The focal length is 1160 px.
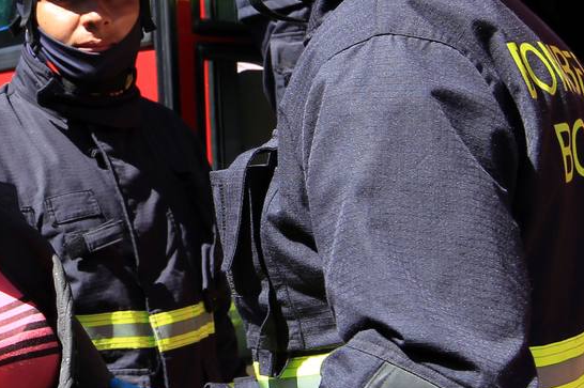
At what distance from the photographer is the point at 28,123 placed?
2359 mm

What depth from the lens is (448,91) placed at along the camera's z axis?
1.11 m

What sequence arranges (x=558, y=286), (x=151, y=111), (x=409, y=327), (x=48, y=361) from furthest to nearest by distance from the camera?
(x=151, y=111) → (x=48, y=361) → (x=558, y=286) → (x=409, y=327)

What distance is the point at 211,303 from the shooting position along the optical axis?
2464 mm

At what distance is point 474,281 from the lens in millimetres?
1047

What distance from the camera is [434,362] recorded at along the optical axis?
41.0 inches

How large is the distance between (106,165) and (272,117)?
0.85m

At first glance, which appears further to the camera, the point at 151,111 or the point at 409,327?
the point at 151,111

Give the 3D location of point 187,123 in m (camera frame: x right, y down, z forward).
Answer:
(-0.25, -0.17, 2.74)

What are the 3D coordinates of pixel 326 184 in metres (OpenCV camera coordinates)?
(0.03, -0.01, 1.12)

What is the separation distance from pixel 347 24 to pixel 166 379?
1235mm

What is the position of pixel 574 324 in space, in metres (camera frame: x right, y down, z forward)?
(0.29, 0.14, 1.26)

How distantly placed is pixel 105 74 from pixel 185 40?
487mm

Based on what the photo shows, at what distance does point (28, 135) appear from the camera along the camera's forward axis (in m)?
2.34

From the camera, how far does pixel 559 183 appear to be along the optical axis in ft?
3.98

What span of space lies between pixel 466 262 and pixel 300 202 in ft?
0.83

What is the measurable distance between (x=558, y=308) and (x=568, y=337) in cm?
3

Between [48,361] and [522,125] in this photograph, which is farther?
[48,361]

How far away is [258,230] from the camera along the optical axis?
1353mm

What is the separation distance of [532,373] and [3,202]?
1087mm

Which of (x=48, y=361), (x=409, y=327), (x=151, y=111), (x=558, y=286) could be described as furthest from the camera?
(x=151, y=111)

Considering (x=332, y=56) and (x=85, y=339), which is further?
(x=85, y=339)

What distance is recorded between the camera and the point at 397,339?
1054 millimetres
